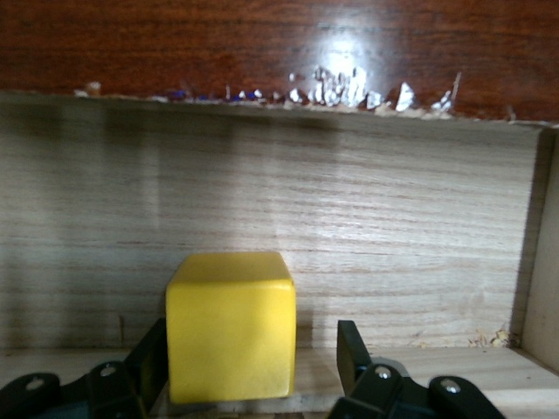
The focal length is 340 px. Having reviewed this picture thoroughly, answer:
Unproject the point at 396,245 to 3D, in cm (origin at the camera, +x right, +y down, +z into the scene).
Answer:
(6.1, 1.9, 18.1)

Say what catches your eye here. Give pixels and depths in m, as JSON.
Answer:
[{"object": "yellow block", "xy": [231, 336], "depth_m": 0.126}]

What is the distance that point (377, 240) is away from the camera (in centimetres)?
18.0

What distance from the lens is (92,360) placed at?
6.37 inches

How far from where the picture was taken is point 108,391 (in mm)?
100

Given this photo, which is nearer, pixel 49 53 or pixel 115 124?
pixel 49 53

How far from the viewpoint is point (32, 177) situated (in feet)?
0.514

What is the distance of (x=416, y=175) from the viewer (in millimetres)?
178

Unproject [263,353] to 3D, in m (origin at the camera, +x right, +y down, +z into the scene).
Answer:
(-0.007, 0.055, 0.128)

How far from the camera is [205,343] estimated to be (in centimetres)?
12.5

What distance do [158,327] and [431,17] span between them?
146mm

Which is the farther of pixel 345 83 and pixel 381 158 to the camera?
pixel 381 158

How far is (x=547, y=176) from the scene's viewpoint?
189 millimetres

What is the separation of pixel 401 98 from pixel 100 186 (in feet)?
0.458

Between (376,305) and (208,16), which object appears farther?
(376,305)

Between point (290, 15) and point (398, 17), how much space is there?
28 millimetres

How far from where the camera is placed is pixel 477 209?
0.607 ft
